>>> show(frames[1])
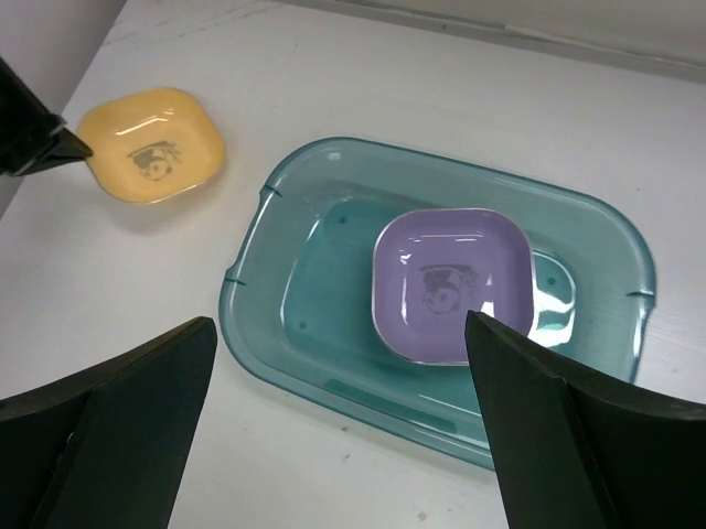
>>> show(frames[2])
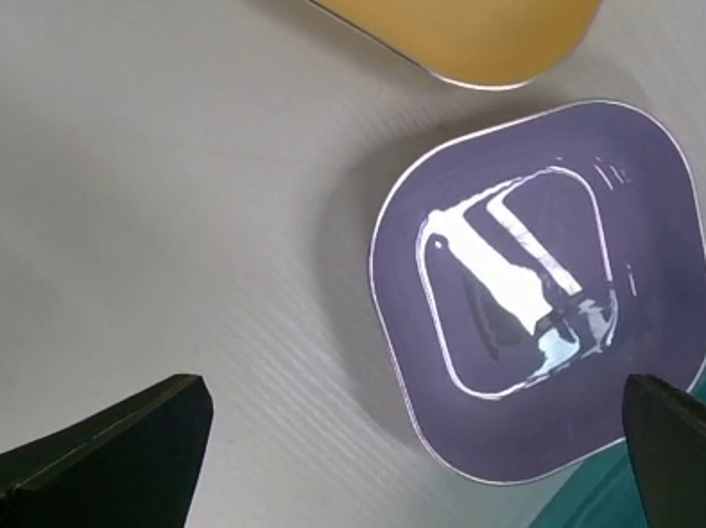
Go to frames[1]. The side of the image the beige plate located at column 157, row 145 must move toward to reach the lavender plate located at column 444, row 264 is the right.
